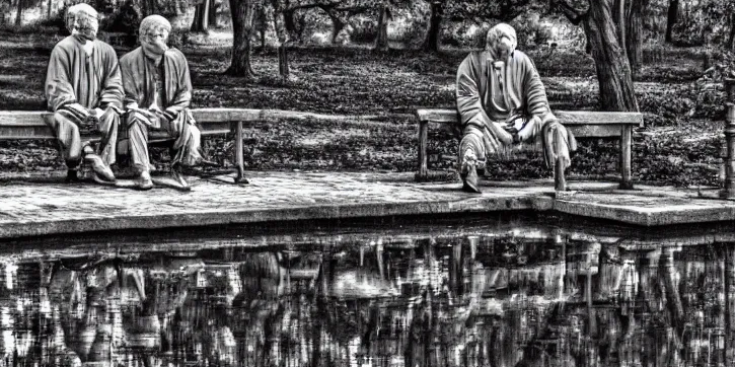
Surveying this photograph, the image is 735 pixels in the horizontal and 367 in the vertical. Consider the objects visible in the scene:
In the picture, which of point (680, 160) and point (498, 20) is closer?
point (680, 160)

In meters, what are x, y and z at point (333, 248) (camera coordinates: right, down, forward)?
(-0.21, 0.39, 8.67)

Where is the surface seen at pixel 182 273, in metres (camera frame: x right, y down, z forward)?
(-0.97, 0.47, 7.59)

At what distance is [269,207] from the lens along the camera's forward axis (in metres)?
9.72

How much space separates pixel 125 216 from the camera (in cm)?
912

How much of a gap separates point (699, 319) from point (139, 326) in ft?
8.05

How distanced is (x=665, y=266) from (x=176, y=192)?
4.27 metres

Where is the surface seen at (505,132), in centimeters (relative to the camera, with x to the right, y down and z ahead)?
(108, -40, 1123)

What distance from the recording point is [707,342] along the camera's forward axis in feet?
19.4

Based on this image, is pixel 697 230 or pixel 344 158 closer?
pixel 697 230

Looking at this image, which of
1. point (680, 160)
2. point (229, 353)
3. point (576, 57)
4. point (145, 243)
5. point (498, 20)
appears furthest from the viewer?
point (576, 57)

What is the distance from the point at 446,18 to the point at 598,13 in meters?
4.68

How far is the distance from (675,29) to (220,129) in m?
17.4

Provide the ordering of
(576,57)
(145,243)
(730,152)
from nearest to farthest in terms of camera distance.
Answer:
(145,243) < (730,152) < (576,57)

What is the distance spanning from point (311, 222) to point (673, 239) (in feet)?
8.03

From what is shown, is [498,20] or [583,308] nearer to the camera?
[583,308]

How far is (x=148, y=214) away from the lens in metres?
9.24

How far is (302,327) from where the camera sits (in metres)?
6.22

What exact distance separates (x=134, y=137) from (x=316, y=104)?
10.4m

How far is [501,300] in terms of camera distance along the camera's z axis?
6902mm

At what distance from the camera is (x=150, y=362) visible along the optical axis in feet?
18.1

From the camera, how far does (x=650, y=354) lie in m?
5.67

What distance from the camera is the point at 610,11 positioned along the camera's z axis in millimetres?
17485
